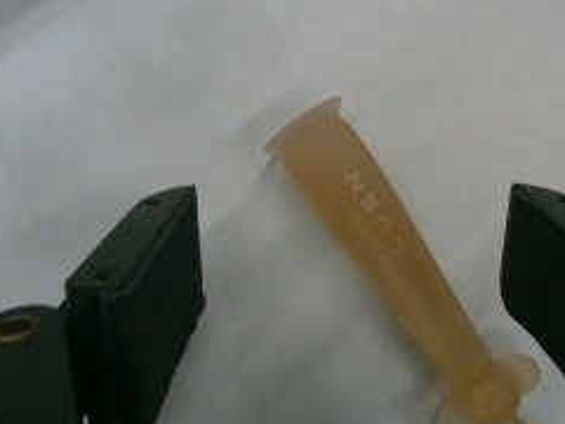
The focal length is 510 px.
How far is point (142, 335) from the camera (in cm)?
6.8
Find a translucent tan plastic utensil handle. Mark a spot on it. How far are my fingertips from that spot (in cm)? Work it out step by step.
Where the fingertips would meet: at (356, 218), depth ≈ 11.4 cm
Translucent tan plastic utensil handle: at (328, 161), depth ≈ 11.1 cm
Ahead = object depth - fingertip depth = 11.1 - 11.4 = -0.3 cm
Right of the fingertips ≈ -0.6 cm
Down from the fingertips ≈ -1.2 cm
Distance = √(ahead² + right² + down²) = √((-0.3)² + (-0.6)² + (-1.2)²) = 1.4 cm
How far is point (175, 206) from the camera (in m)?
0.084
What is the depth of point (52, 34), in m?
0.124
